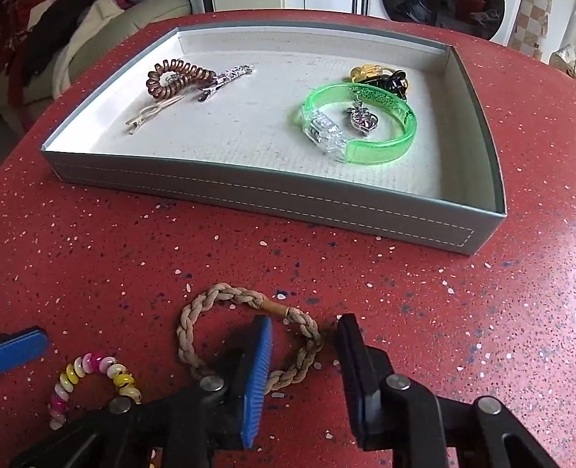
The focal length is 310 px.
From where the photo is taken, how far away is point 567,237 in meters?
0.143

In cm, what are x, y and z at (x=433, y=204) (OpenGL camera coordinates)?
(6.0, 1.3, -11.8)

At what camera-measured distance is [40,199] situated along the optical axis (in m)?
0.192

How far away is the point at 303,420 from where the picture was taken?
10.7 centimetres

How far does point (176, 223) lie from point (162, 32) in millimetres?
406

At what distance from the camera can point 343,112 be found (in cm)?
20.5

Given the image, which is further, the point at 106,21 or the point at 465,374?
the point at 106,21

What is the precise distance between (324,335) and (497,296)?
92 millimetres

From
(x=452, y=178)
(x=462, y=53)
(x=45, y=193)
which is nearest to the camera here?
(x=452, y=178)

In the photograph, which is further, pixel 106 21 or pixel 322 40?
pixel 106 21

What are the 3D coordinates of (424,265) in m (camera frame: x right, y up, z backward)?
(0.067, -0.015, -0.141)

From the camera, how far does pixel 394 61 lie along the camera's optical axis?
251 millimetres

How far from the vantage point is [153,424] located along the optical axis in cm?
6.5

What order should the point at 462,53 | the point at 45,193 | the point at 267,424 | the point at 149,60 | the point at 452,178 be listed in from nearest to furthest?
the point at 267,424
the point at 452,178
the point at 45,193
the point at 149,60
the point at 462,53

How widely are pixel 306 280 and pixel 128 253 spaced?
99 millimetres

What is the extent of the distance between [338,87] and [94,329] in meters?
0.215

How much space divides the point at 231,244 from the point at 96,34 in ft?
3.460

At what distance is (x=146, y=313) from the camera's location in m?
0.136

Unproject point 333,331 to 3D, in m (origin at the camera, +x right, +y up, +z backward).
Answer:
(0.020, -0.042, -0.127)

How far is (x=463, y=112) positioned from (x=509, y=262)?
0.114m

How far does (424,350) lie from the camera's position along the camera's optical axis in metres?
0.118

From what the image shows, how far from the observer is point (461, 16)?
83.1 centimetres

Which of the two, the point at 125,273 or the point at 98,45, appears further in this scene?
the point at 98,45
